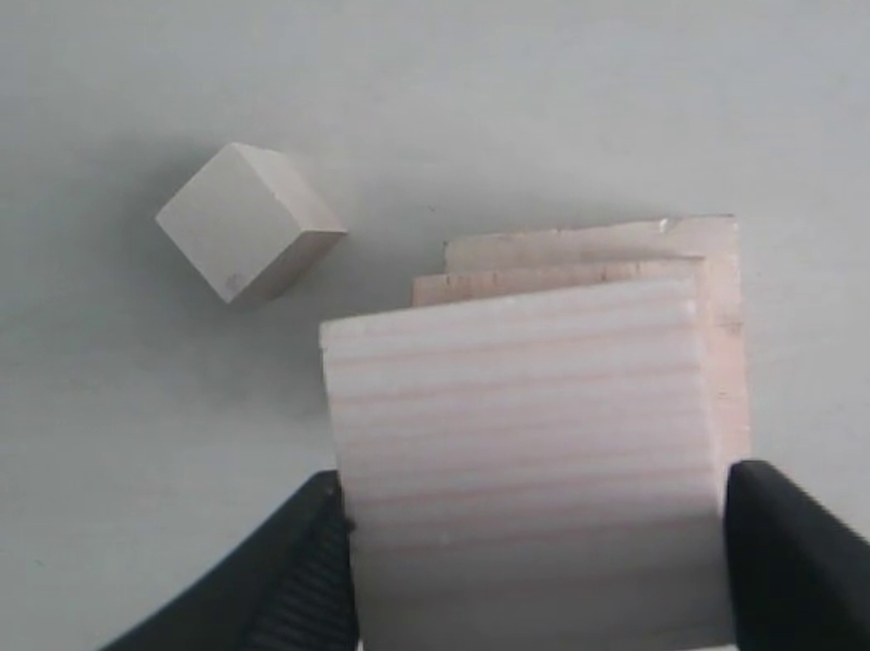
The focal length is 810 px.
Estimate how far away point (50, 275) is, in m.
0.34
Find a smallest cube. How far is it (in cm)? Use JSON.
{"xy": [249, 221], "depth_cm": 28.2}
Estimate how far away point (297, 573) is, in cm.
9.2
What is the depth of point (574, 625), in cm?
10.8
